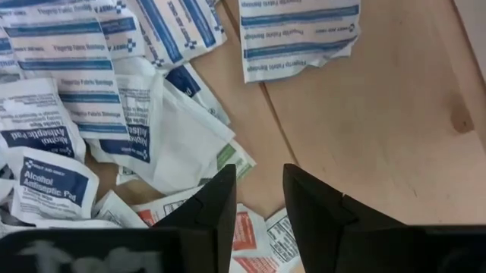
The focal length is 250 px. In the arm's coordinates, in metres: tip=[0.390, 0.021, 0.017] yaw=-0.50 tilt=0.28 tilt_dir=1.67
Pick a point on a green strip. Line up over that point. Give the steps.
Green strip: pixel (228, 151)
Where the gripper would land: (267, 163)
Gap right in the picture ≈ -0.021 m
Gap up in the picture ≈ 0.007 m
Picture right, in the arm's axes = (cos(yaw), sin(yaw)) = (cos(-0.50), sin(-0.50)) = (0.878, -0.479)
Picture up, in the arm's axes = (-sin(yaw), cos(yaw)) = (0.479, 0.878)
Move = gap right × picture right + gap up × picture up = -0.021 × (0.878, -0.479) + 0.007 × (0.479, 0.878) = (-0.015, 0.016) m
Goal = tip + move = (0.390, 0.021) + (-0.015, 0.016) = (0.375, 0.037) m
Distance to move = √((-0.015)² + 0.016²) = 0.022 m
Lined up already (within 0.02 m)? 0.022 ≥ 0.02, so no
